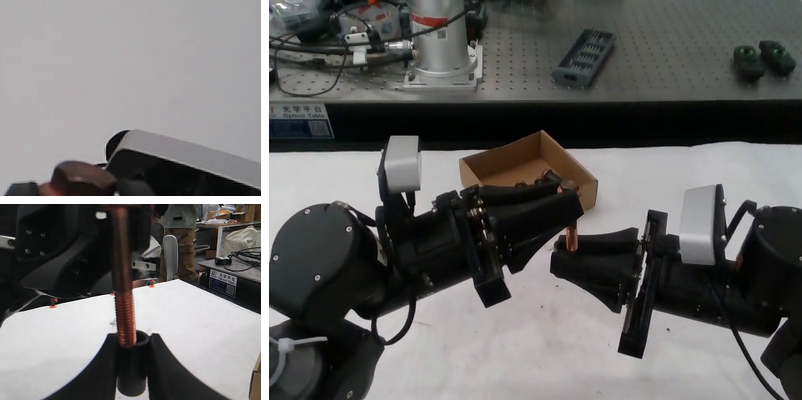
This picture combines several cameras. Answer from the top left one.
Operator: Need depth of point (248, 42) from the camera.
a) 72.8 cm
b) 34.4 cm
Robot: a
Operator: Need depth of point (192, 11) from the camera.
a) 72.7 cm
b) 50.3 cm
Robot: a
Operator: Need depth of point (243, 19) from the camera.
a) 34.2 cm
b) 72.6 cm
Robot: b
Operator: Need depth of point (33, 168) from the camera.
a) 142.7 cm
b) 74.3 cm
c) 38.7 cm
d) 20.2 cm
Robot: b
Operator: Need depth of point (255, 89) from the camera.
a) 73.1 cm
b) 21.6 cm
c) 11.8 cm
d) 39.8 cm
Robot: a
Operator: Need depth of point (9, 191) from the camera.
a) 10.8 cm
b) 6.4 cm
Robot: a
